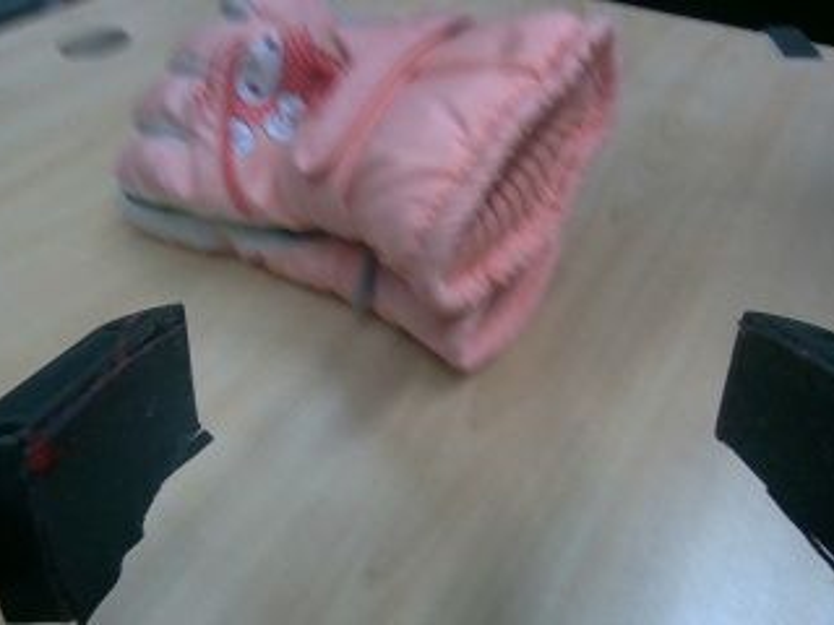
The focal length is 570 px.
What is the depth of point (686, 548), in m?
0.16
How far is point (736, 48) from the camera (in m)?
0.37
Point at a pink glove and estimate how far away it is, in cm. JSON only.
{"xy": [394, 136], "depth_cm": 17.2}
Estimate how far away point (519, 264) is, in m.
0.19
